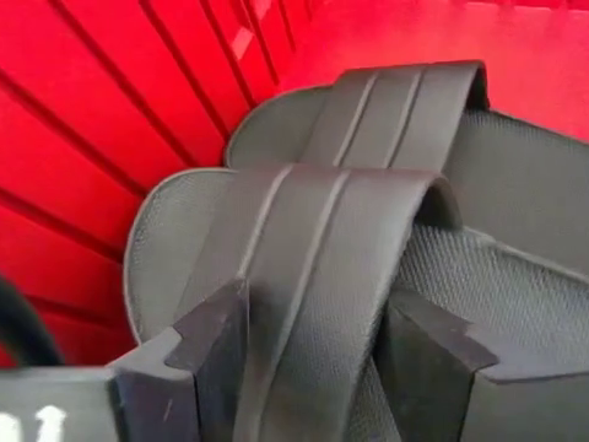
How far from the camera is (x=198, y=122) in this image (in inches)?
8.68

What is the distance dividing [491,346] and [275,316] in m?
0.052

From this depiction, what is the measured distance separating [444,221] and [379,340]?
1.85 inches

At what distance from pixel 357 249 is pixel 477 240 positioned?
50mm

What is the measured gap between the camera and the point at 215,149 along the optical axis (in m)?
0.242

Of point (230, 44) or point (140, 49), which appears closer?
point (140, 49)

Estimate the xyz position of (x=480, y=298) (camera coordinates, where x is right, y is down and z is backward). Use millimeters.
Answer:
(56, 23, -122)

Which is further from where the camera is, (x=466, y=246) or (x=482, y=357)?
(x=466, y=246)

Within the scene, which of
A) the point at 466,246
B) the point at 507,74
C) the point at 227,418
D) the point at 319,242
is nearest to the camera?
the point at 227,418

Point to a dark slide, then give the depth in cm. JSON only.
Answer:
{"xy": [307, 246], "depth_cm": 10.4}

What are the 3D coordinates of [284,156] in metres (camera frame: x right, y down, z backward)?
(-0.006, -0.037, -0.230)

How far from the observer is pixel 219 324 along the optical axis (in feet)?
0.239

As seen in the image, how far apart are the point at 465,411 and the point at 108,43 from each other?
6.70 inches

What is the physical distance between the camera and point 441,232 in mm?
125

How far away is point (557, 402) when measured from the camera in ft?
0.147

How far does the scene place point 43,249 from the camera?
15.4 cm

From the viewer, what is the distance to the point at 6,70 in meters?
0.123

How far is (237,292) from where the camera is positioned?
0.300 feet
